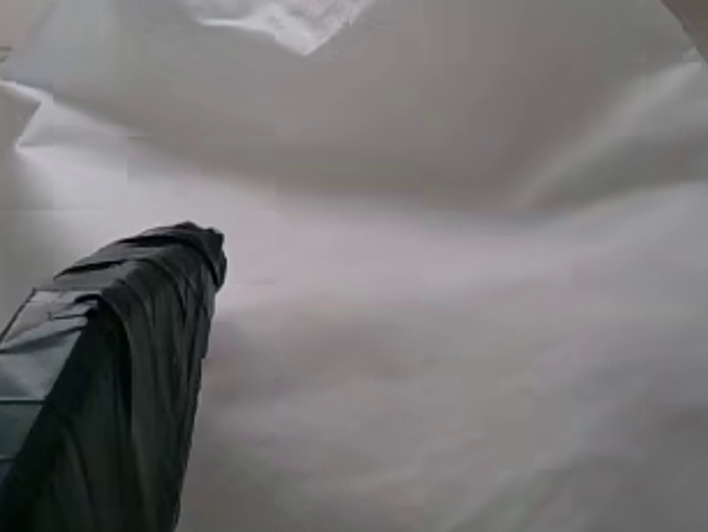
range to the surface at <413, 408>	6 in
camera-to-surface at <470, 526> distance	5 in
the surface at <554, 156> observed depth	7 in
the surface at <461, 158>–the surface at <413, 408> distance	3 in
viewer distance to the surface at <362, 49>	8 in
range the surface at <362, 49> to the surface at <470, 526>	5 in
